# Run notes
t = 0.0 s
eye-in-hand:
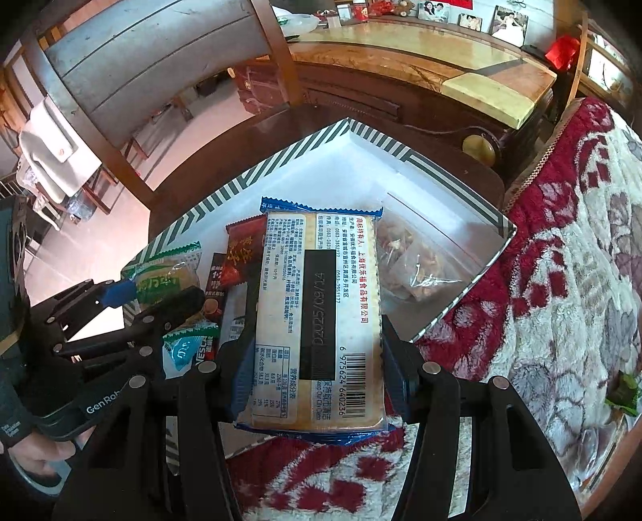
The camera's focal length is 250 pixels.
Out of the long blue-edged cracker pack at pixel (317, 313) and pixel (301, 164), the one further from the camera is pixel (301, 164).
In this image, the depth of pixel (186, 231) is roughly 24.3 centimeters.
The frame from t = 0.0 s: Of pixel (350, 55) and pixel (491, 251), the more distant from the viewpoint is pixel (350, 55).
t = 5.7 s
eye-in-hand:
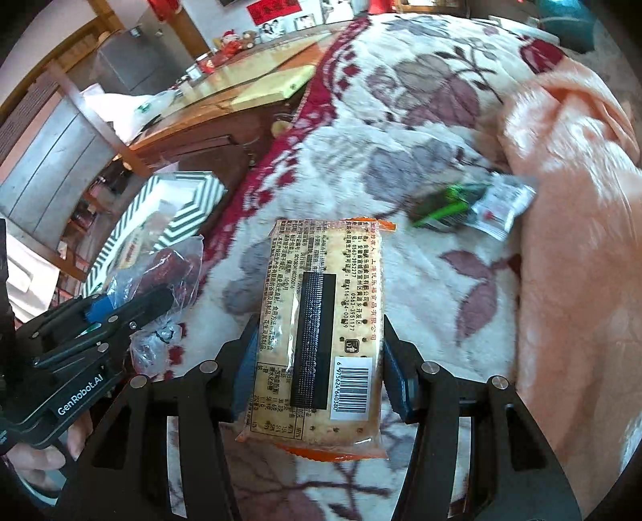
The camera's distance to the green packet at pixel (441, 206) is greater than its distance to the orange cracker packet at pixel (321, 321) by 6.0 centimeters.
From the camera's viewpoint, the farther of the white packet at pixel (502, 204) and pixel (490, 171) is pixel (490, 171).
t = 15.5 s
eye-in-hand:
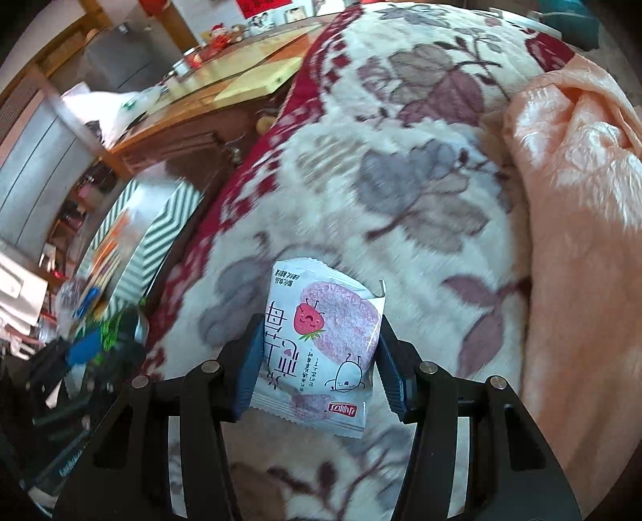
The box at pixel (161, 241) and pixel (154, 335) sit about 10.2 centimeters from each other.
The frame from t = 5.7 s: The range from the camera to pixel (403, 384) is 7.1 centimeters.
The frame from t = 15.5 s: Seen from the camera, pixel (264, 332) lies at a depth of 11.0 centimeters.
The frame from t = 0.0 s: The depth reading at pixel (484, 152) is 37.2 centimeters.
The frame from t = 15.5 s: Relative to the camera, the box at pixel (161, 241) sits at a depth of 22.5 centimeters.
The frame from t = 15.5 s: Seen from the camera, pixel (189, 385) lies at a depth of 6.5 centimeters.
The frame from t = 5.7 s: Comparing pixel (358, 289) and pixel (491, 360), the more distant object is pixel (491, 360).
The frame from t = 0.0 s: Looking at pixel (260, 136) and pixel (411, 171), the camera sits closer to pixel (411, 171).
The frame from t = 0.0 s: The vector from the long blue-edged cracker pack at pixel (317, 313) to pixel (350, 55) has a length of 66.5 centimeters.
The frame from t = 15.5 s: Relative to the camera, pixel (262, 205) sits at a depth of 23.3 centimeters.
